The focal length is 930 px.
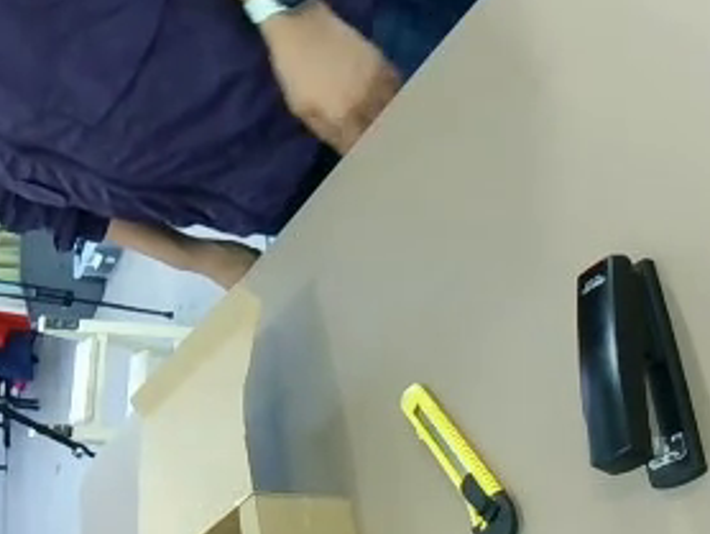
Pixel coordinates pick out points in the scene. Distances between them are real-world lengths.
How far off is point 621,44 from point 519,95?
0.09 m

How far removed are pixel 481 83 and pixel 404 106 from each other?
0.316 ft

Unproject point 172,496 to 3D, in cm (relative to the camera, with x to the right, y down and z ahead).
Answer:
(-16.1, 20.0, 78.5)

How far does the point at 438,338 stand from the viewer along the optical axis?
0.64 metres

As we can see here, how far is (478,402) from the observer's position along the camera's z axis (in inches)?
23.07

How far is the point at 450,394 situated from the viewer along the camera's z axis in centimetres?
61.1

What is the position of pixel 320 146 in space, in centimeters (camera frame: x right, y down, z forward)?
(-3.5, -12.3, 94.0)

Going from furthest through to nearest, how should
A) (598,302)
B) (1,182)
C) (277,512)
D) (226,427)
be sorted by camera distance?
(1,182)
(226,427)
(277,512)
(598,302)

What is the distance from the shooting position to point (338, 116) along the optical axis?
30.63 inches

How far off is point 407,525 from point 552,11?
362mm

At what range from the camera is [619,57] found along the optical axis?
0.53 metres

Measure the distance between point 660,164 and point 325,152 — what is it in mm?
506

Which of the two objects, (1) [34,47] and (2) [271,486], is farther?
(2) [271,486]

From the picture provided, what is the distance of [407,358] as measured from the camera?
26.12 inches

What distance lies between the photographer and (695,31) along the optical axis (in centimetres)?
47.7

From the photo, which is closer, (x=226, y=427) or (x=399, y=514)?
(x=399, y=514)

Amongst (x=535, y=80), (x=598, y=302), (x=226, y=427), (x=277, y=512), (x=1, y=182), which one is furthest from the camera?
(x=1, y=182)

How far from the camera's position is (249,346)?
0.74 meters

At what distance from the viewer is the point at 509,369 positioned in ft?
1.86

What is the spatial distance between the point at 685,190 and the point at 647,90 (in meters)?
0.07

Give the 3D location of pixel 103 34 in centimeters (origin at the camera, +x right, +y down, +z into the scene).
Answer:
(-21.1, -20.0, 75.1)

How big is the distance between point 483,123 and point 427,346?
6.25 inches

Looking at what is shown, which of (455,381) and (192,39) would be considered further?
(192,39)
